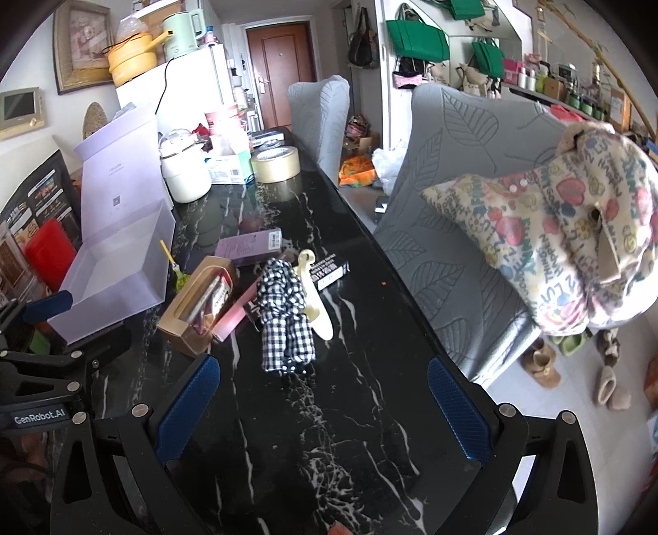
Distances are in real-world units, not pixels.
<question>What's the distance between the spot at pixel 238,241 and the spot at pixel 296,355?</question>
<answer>20 cm</answer>
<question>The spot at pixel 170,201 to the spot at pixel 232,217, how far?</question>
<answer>20 cm</answer>
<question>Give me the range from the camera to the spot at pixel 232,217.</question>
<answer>41 cm</answer>
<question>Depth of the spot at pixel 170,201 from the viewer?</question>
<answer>47 cm</answer>
